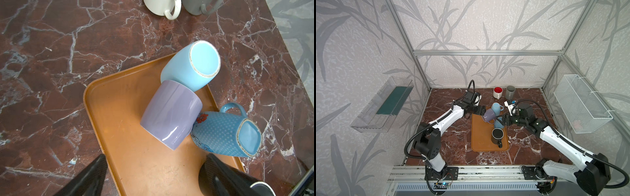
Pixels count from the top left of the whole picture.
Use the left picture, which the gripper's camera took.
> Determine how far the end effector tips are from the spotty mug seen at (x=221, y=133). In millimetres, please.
My estimate: 142 millimetres.
